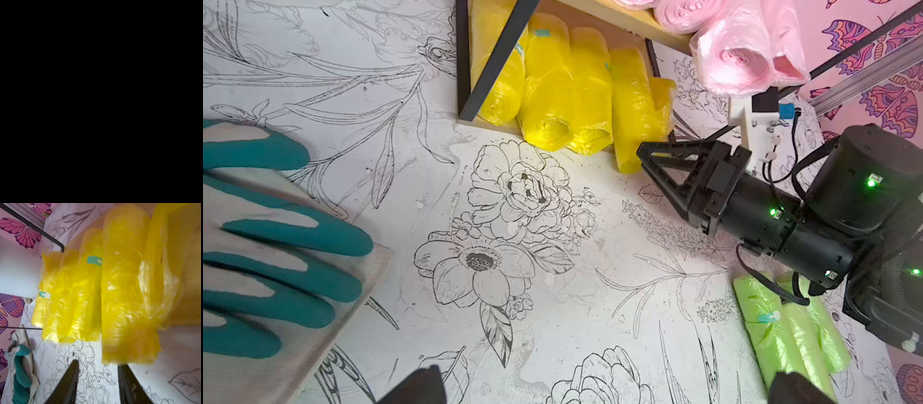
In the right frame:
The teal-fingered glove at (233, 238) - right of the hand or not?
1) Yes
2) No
2) No
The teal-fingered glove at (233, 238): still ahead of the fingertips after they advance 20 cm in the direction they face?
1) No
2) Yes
1) No
